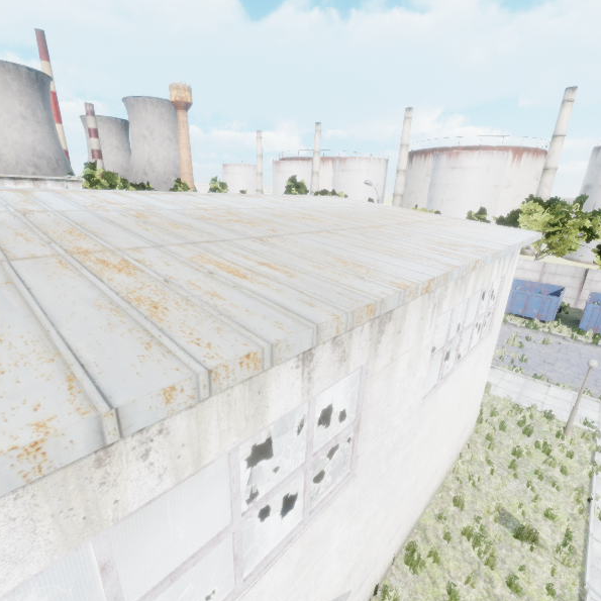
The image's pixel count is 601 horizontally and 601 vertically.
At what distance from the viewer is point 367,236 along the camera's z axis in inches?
258

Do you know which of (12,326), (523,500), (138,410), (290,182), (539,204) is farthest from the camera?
(290,182)

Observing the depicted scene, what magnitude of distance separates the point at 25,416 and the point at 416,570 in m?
10.2

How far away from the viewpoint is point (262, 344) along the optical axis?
2.22 m

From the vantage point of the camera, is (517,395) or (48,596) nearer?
(48,596)

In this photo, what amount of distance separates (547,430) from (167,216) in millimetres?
16563

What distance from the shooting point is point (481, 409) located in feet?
47.1

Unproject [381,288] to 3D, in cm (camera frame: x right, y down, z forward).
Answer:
(90, -14, 364)

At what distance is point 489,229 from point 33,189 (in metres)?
12.2

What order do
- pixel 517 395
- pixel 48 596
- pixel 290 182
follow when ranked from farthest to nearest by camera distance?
pixel 290 182, pixel 517 395, pixel 48 596

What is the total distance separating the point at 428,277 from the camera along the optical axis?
14.0ft

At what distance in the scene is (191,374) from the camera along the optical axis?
6.02ft

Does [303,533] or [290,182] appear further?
[290,182]

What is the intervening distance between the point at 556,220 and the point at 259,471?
118ft

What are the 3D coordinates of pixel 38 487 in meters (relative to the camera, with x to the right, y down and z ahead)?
(-1.43, 1.02, 1.73)

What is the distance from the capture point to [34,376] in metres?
1.67

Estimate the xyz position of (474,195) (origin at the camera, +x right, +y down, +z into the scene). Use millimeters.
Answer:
(32099, -19422, 60438)

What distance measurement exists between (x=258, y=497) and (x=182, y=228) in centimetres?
409

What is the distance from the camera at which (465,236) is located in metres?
8.06

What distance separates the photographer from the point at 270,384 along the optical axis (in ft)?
9.74

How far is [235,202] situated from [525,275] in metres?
32.6

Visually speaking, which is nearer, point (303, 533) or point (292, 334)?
point (292, 334)

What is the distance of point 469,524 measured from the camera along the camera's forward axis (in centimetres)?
936
